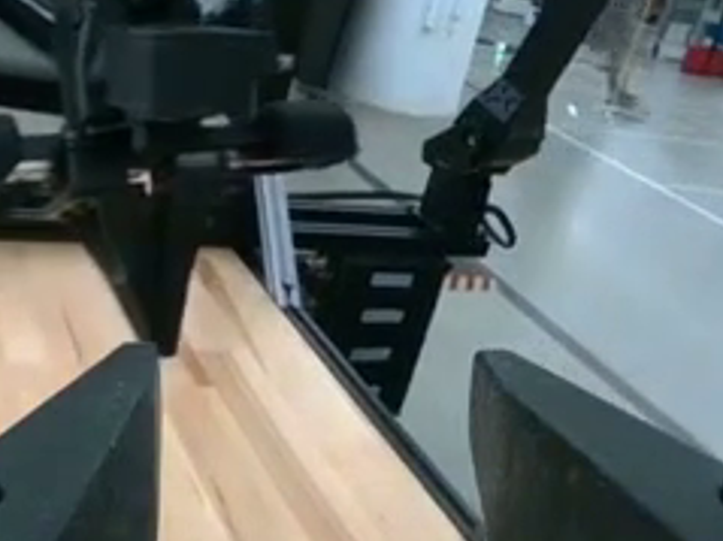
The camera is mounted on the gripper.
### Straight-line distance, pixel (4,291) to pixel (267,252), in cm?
About 20.0cm apart.

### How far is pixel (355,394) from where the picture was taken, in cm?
Roughly 67.7cm from the viewpoint.

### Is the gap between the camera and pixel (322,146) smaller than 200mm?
Nope

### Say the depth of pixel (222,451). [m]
About 0.584m from the camera.

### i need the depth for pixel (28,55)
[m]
0.992m from the camera.

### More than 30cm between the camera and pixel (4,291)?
Yep

